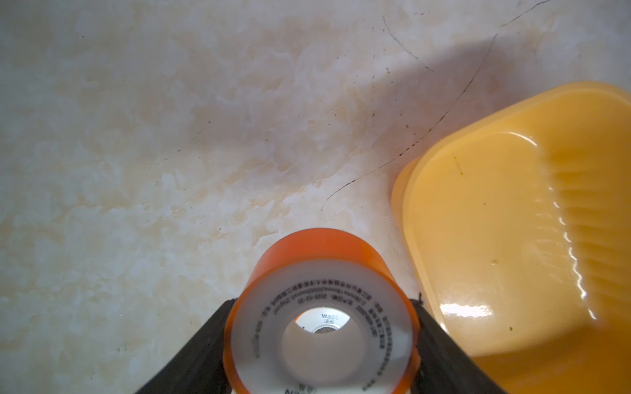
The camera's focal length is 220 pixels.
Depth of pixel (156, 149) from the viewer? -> 200 millimetres.
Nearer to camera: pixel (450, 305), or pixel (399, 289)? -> Pixel (399, 289).
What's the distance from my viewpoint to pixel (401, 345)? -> 72 millimetres.
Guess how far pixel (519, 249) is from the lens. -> 192 millimetres.
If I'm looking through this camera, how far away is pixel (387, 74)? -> 191 millimetres.
